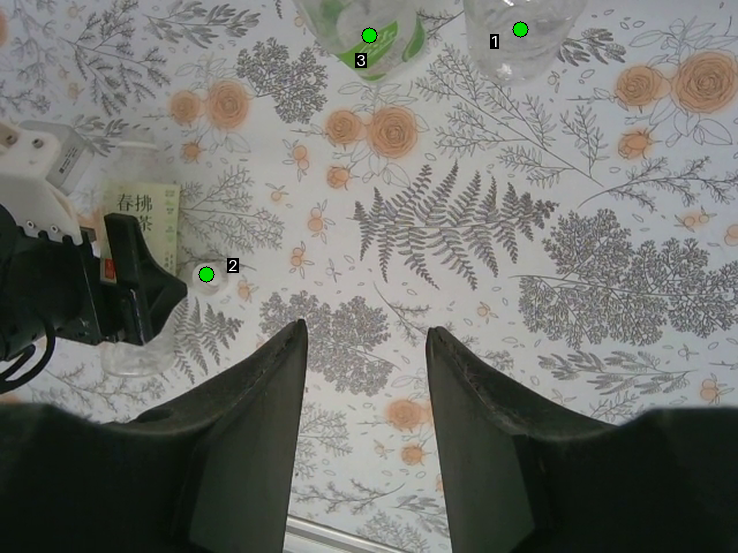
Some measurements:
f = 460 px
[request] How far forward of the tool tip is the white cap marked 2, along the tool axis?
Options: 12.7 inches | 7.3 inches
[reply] 7.3 inches
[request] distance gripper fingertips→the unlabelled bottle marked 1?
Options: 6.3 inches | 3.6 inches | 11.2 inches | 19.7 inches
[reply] 11.2 inches
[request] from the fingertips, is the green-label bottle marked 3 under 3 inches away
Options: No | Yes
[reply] No
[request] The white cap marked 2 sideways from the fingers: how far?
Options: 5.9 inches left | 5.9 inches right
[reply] 5.9 inches left
